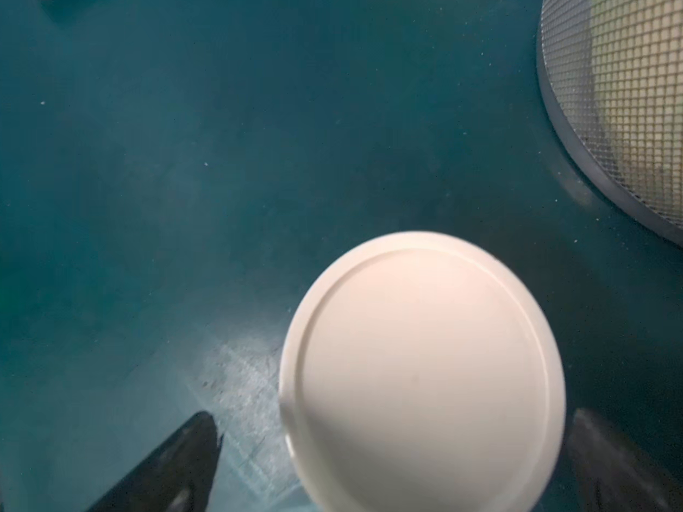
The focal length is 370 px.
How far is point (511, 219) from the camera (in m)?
0.187
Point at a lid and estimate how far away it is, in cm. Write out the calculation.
Position in the image: (423, 387)
Edges: (280, 395), (564, 395)
Size in pixels = 564 − 280 = 284 px
Actual size ≈ 7.9 cm
Depth = focal length × actual size ÷ size in pixels = 370 × 7.9 ÷ 284 = 10.3 cm
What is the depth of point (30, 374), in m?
0.198
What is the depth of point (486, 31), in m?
0.217
